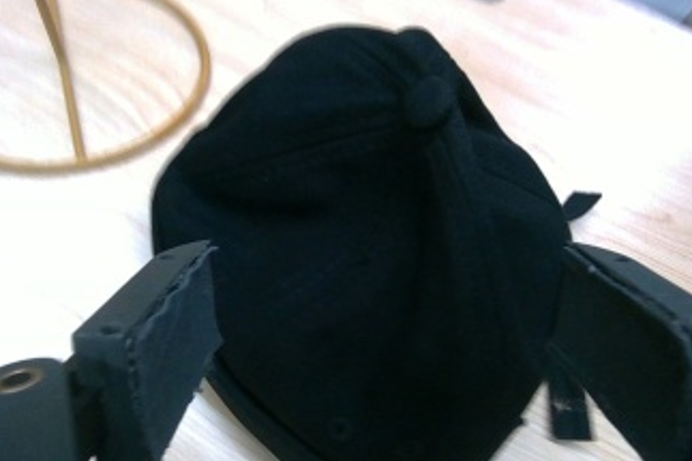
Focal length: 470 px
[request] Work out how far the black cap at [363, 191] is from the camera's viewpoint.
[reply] I'd say 0.160 meters.
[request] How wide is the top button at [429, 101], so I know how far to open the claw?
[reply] I'd estimate 0.015 meters.
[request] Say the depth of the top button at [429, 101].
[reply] Looks like 0.142 meters.
